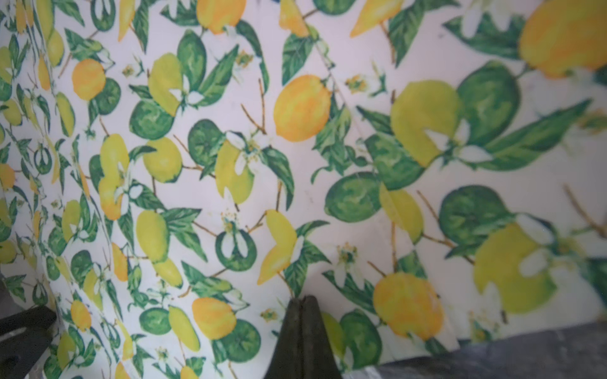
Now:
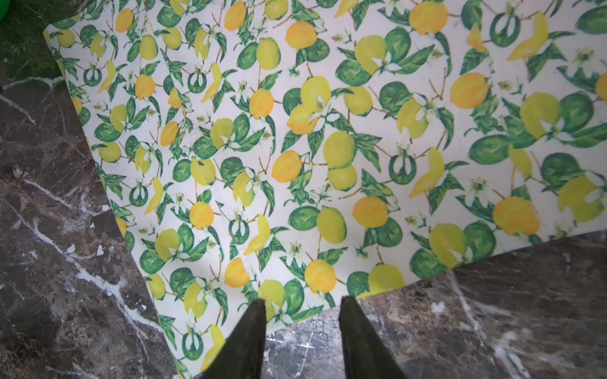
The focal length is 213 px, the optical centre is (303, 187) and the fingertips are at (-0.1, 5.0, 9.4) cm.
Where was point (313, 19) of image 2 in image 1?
[96, 52]
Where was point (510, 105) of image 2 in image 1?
[372, 116]
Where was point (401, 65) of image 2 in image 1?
[202, 93]
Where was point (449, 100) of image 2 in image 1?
[275, 132]
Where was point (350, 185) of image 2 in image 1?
[180, 282]
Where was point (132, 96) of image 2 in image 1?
[5, 187]
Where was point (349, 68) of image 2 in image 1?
[145, 113]
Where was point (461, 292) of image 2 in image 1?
out of view
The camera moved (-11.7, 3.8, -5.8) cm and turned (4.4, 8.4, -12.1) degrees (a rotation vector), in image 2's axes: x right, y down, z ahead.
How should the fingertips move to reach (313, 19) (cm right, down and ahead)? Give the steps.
Same point in image 1: (96, 52)
Lens distortion: small
Corrected for the turn = (96, 52) rotated by (-4.4, -8.4, 12.1) degrees = (78, 8)
Disparity in x = 78 - 313 = -235 px
Pixels from centre = 78 - 303 = -225 px
Depth = (focal length * move right - pixels from centre * move ahead) / disparity = (213 * (-11.7) - (-225) * (-5.8)) / (-235) = (-2492.1 - 1305) / (-235) = -3797.1 / (-235) = 16.2 cm
Right of the camera: about 0.7 cm
Down from the camera: about -12.1 cm
From the fingertips = (right, down, depth) - fingertips = (0.7, -12.1, 16.2) - (-0.1, 5.0, 9.4) = (0.8, -17.1, 6.8) cm
Between the fingers? no
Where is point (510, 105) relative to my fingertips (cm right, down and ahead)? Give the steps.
Same point in image 1: (372, 116)
Lens distortion: small
Corrected for the turn = (372, 116) rotated by (-4.4, -8.4, 12.1) degrees = (349, 148)
Disparity in x = 349 - 510 = -161 px
Pixels from centre = 349 - 303 = 46 px
Depth = (focal length * move right - pixels from centre * move ahead) / disparity = (213 * (-11.7) - 46 * (-5.8)) / (-161) = (-2492.1 - (-266.8)) / (-161) = -2225.3 / (-161) = 13.8 cm
Right of the camera: about 13.4 cm
Down from the camera: about -5.0 cm
From the fingertips = (right, down, depth) - fingertips = (13.4, -5.0, 13.8) - (-0.1, 5.0, 9.4) = (13.5, -10.0, 4.4) cm
Between the fingers? no
